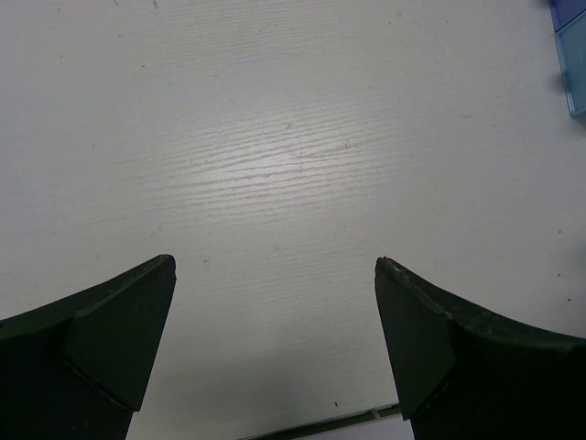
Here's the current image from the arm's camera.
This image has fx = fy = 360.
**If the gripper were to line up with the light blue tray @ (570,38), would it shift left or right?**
Right.

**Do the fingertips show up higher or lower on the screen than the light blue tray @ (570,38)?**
Lower.

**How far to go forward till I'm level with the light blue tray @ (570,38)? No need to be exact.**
22 cm.

